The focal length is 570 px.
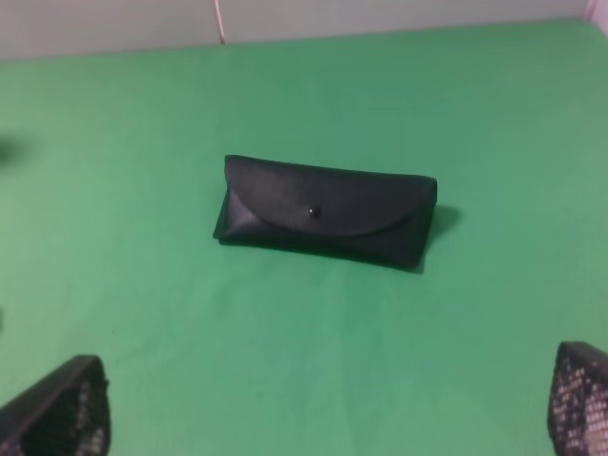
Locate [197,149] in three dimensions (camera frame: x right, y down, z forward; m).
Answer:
(-0.097, -0.075, 0.530)

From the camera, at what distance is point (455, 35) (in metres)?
0.64

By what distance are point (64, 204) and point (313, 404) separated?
279 mm

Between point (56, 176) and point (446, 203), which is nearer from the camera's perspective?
point (446, 203)

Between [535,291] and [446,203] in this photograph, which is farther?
[446,203]

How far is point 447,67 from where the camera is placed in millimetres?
602

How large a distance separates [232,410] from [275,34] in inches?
17.14

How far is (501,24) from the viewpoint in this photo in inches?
25.79

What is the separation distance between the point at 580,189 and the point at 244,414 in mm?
324

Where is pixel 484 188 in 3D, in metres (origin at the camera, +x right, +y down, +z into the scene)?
(0.152, -0.035, 0.480)

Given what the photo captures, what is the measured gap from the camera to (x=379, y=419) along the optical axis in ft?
1.16

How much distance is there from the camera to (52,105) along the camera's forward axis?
585mm

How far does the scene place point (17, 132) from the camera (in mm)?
558

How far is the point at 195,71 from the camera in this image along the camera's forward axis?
2.018 feet

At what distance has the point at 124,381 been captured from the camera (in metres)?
0.38

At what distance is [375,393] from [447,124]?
0.28 metres

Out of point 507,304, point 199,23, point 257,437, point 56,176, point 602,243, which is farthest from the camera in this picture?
point 199,23

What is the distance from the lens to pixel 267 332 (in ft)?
1.30

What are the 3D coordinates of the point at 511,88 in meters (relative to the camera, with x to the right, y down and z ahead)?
(0.208, -0.141, 0.573)

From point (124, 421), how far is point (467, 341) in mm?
227

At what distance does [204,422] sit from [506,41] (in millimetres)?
512

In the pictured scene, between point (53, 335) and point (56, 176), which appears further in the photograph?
point (56, 176)

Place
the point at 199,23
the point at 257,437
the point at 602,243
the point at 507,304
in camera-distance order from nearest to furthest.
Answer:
the point at 257,437 → the point at 507,304 → the point at 602,243 → the point at 199,23
